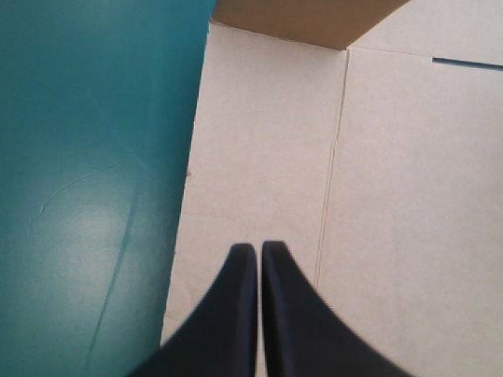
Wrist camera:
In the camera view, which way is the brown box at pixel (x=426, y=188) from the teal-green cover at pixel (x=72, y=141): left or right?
right
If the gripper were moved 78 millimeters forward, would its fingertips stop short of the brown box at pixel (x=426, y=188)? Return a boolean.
true
